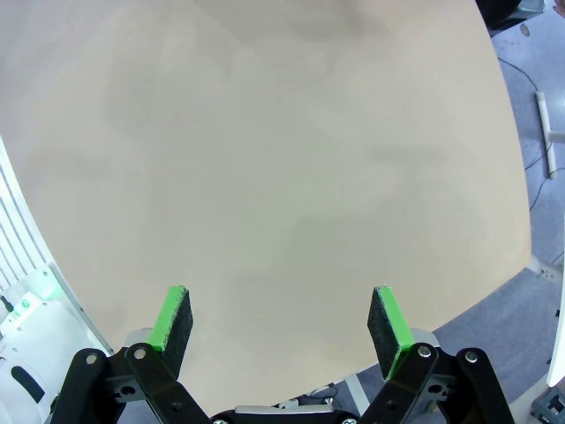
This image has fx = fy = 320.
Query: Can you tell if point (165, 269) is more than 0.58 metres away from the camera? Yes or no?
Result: No
